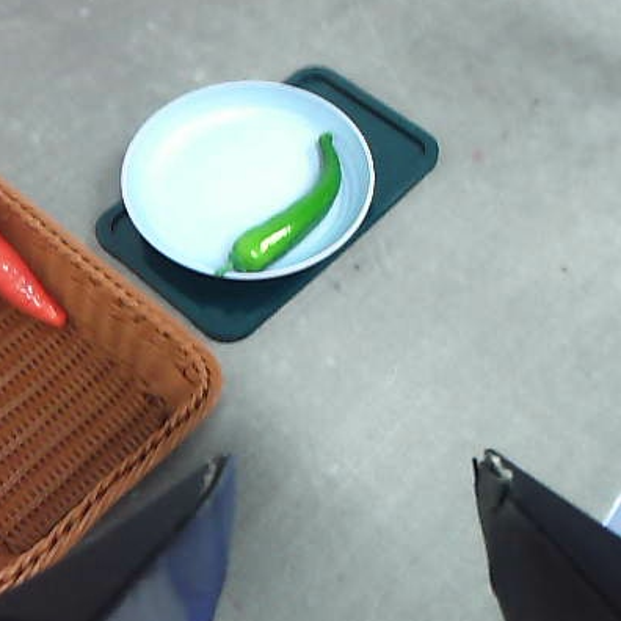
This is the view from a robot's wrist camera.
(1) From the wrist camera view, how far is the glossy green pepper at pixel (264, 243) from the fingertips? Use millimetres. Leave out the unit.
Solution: 427
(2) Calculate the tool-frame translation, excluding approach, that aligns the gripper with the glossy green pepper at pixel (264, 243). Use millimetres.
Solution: left: 72, then down: 55
